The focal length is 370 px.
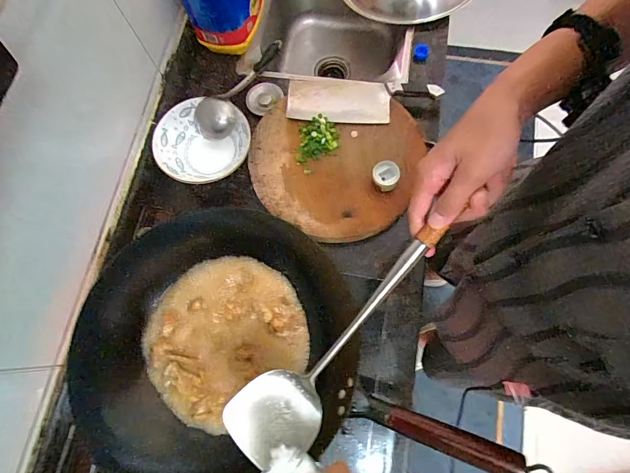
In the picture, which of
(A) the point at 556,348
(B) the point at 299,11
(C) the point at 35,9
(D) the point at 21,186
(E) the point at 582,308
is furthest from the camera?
(B) the point at 299,11

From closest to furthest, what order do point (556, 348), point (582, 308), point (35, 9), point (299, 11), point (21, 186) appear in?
point (582, 308) → point (556, 348) → point (35, 9) → point (21, 186) → point (299, 11)

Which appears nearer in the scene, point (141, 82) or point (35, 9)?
point (35, 9)

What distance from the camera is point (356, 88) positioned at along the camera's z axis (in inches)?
30.76

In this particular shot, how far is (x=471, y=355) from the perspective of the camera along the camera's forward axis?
0.561 metres

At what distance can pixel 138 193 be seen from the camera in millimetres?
733

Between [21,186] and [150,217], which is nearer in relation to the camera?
[21,186]

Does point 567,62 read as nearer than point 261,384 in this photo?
Yes

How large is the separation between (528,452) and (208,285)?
1.380 metres

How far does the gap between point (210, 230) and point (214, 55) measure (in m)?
0.412

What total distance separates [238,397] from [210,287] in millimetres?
232

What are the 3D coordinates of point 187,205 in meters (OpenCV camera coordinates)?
(-0.267, -0.065, 0.765)

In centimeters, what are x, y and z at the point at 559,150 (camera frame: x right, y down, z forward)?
(22.0, -7.7, 33.0)

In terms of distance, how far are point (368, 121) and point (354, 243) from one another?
0.252 meters

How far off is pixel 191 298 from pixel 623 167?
0.561 m

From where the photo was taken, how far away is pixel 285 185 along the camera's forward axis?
2.353 ft

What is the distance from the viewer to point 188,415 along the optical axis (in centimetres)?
54.3

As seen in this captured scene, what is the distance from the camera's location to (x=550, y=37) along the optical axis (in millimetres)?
336

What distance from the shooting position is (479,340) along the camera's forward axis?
1.726 ft

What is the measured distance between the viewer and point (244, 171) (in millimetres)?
775

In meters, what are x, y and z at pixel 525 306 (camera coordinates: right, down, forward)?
(0.235, 0.077, 0.407)

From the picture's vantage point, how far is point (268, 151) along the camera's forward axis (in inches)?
29.36

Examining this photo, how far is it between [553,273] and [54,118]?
749 mm
